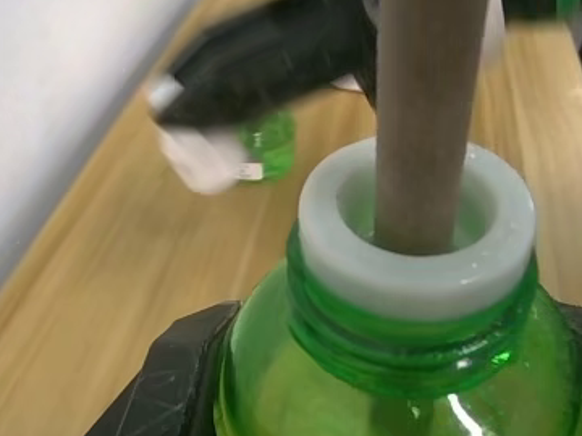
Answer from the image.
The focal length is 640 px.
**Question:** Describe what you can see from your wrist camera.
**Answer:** A translucent green bottle with a pale collar and a grey-brown rod in its neck is close to the camera, with a blurry black and white object and another small green container on a wood-look surface behind it.

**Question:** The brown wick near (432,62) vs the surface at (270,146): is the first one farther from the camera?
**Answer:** No

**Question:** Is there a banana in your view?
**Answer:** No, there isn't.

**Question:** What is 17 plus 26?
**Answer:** It's 43.

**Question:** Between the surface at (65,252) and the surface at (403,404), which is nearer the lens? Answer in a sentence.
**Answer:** That's the surface at (403,404).

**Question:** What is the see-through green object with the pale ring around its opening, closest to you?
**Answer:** It is a green bottle with a rod sticking out of its neck.

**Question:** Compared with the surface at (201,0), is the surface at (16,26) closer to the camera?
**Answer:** Yes

